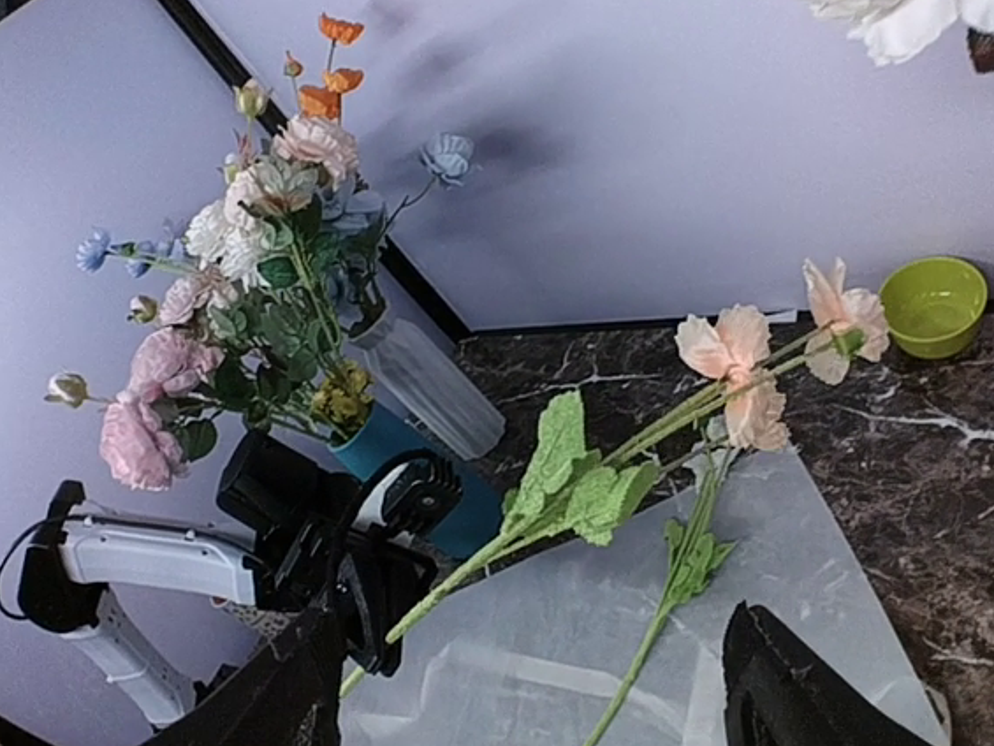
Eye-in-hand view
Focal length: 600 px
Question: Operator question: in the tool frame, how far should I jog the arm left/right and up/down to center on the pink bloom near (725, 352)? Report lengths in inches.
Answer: Move the gripper 3.7 in right and 1.6 in down.

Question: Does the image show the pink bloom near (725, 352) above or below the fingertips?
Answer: In the image, the pink bloom near (725, 352) is above the fingertips.

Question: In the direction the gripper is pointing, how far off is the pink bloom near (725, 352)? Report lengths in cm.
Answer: 18.9 cm ahead.

